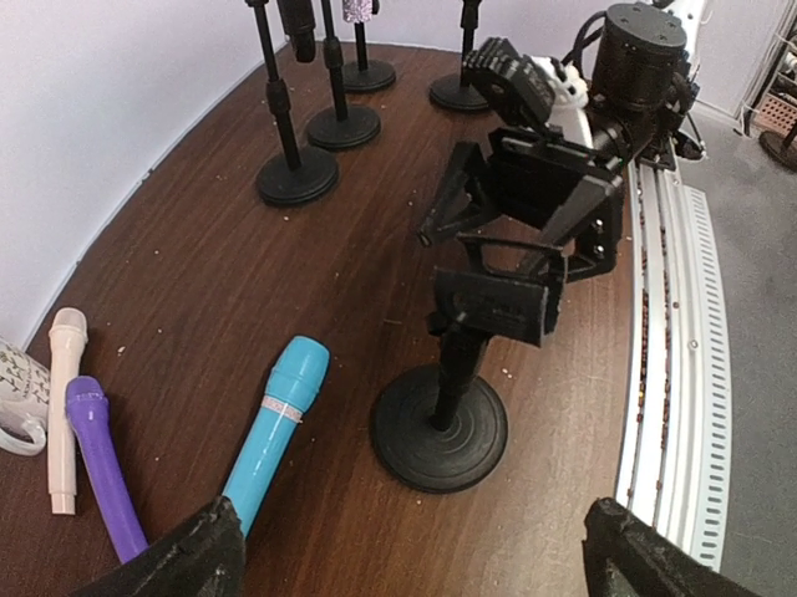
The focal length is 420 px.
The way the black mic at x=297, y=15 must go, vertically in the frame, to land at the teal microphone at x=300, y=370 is down.
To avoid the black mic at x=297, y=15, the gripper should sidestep right.
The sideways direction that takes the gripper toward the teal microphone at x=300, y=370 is left.
